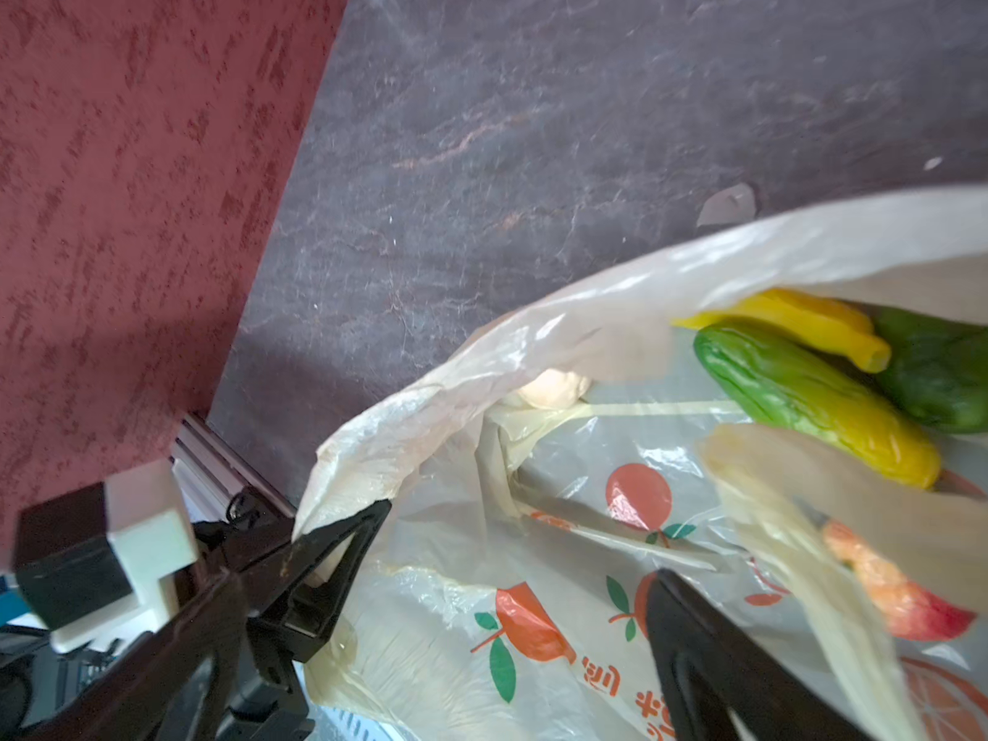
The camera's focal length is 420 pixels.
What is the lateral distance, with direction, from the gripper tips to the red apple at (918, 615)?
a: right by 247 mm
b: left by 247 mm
a: right by 247 mm
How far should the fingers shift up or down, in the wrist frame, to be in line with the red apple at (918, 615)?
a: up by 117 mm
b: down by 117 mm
b: down by 117 mm
